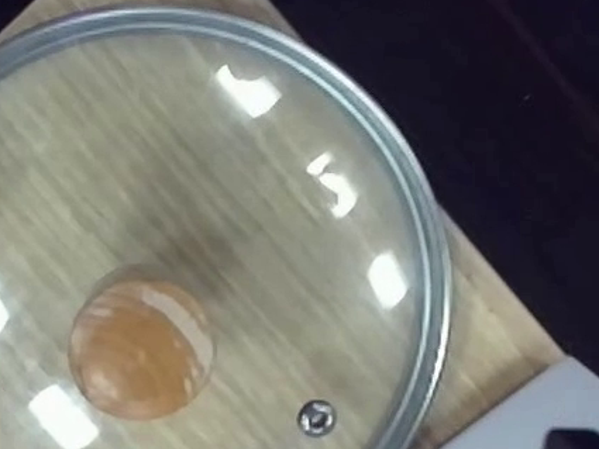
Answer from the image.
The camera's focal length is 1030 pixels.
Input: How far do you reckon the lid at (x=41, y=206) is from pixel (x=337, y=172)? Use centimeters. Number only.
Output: 8.9
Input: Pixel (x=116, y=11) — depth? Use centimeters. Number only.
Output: 30.0
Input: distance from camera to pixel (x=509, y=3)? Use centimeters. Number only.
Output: 120.5
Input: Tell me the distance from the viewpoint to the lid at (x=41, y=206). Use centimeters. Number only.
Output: 30.8
